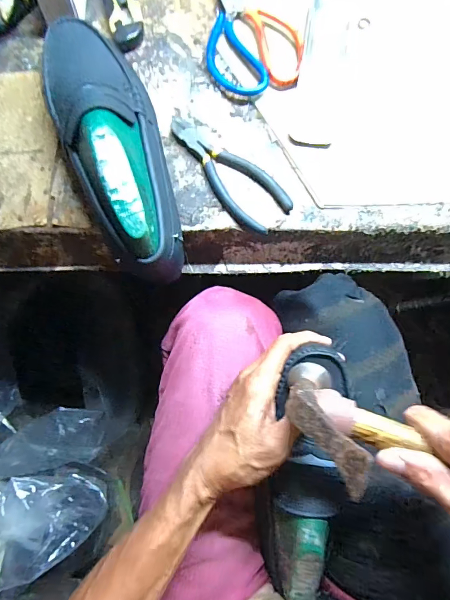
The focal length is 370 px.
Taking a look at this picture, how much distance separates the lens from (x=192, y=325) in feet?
1.330

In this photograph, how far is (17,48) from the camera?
16.17 inches

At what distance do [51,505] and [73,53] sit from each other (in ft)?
2.042

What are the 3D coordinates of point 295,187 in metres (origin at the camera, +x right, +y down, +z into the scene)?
(0.075, -0.121, 0.398)

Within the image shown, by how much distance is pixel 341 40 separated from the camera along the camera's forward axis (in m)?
0.405

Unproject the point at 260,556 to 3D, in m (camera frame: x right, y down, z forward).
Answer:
(0.038, 0.275, 0.398)

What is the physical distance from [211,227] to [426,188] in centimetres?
23.1

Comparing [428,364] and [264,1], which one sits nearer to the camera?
[264,1]

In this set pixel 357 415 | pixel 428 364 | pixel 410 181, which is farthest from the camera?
pixel 428 364

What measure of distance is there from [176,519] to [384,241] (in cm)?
35.8

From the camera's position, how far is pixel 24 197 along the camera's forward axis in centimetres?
38.6

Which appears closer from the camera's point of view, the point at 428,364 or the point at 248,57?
the point at 248,57

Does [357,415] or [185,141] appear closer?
[357,415]

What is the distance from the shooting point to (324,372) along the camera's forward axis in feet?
1.091

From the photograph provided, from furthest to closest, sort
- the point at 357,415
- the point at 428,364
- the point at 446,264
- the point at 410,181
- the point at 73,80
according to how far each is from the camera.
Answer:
the point at 428,364
the point at 446,264
the point at 410,181
the point at 73,80
the point at 357,415

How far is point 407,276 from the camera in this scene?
948mm

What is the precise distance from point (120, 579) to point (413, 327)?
0.868 metres

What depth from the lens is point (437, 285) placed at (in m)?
0.943

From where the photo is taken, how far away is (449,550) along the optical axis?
14.34 inches

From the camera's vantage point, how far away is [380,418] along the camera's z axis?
27.6cm

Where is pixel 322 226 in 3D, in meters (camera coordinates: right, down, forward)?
(0.102, -0.078, 0.390)

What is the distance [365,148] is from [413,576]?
435mm

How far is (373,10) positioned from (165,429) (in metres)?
0.517
